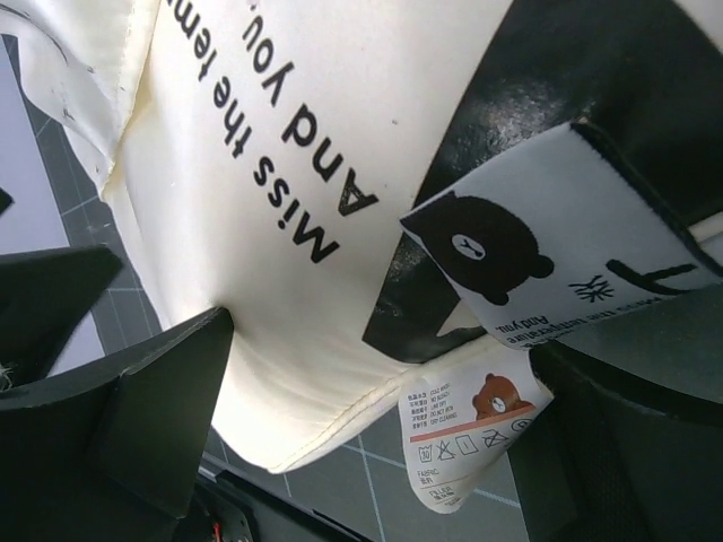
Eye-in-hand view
Q1. What's the depth to the printed pillow located at (260, 294)?
A1. 12.6 centimetres

Q2. What's the depth to the surface at (336, 163)?
A2. 9.3 centimetres

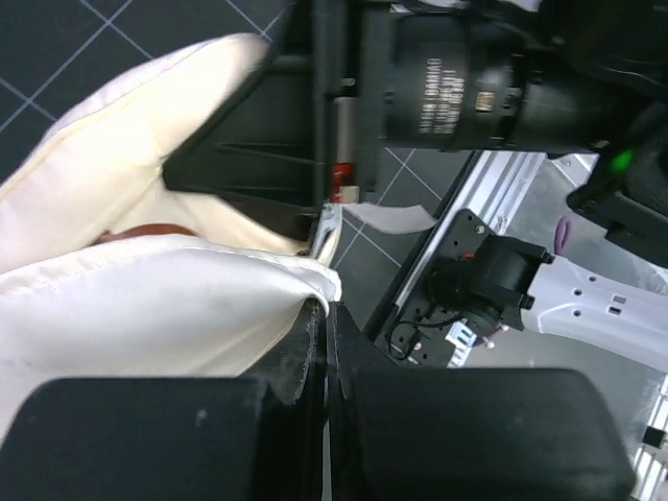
Q3. What's the depth to the surface at (163, 38)?
A3. 39.9 centimetres

Q4. What's the depth to the surface at (8, 212)?
A4. 16.1 centimetres

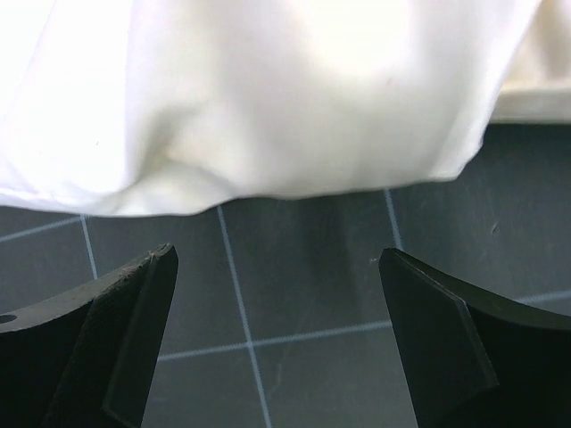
Q5. What's the depth to the surface at (472, 405)?
A5. 8.0 centimetres

Q6. What's the depth to the surface at (283, 296)?
A6. 22.0 centimetres

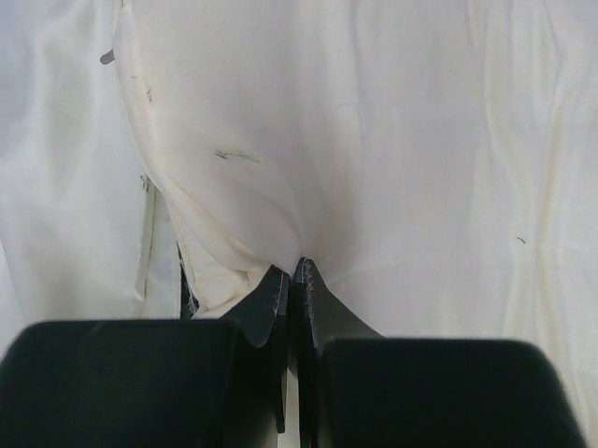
Q7. What's the depth to the pillow located at (402, 140)?
A7. 28.4 centimetres

Q8. What's the depth to the surface at (49, 137)?
A8. 31.2 centimetres

